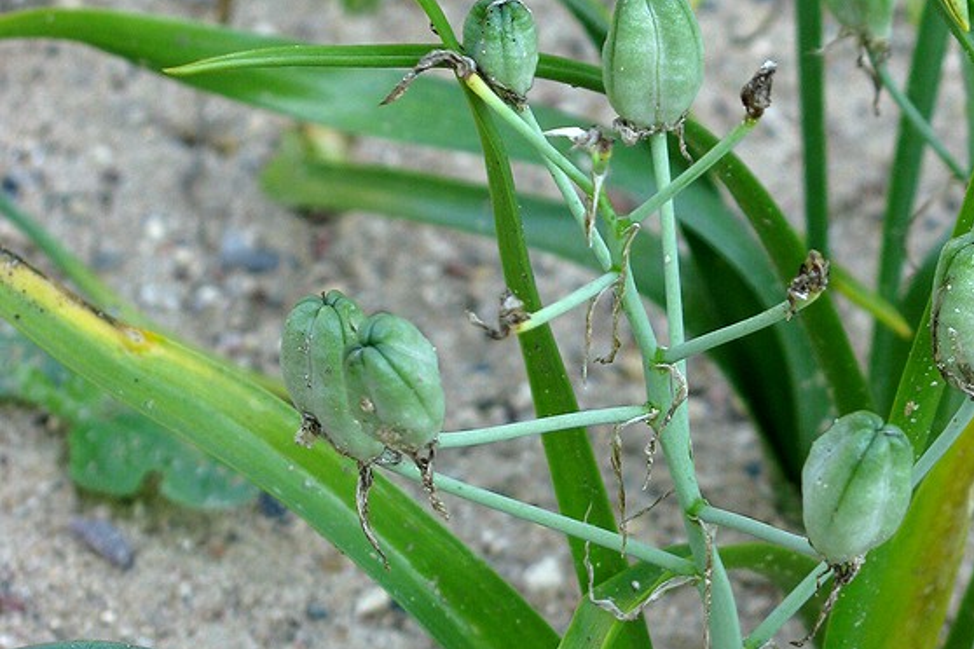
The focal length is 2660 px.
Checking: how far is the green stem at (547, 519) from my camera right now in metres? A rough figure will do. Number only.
0.27
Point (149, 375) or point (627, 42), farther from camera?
point (149, 375)
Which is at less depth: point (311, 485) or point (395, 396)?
point (395, 396)
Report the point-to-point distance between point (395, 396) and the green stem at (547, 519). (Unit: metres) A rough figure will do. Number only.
0.03
